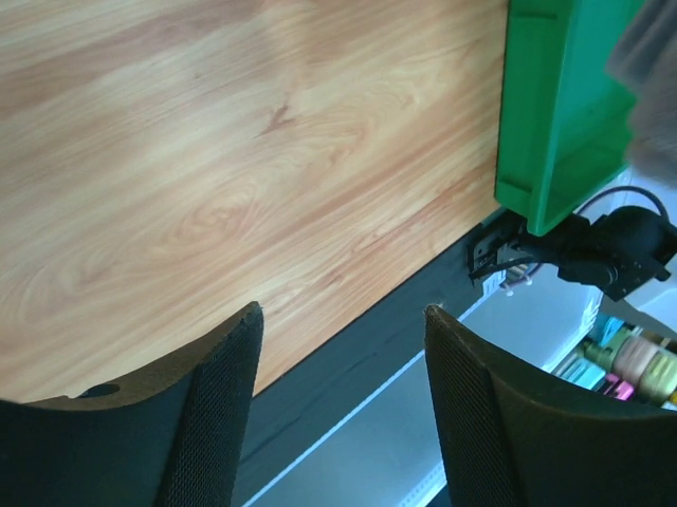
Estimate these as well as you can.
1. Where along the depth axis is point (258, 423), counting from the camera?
36.1cm, roughly.
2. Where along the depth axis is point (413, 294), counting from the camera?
42.5cm, roughly.
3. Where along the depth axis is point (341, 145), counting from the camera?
28.6cm, roughly.
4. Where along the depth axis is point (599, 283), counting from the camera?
40.2cm, roughly.
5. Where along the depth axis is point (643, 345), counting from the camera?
365.9cm, roughly.
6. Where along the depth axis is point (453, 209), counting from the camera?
40.6cm, roughly.
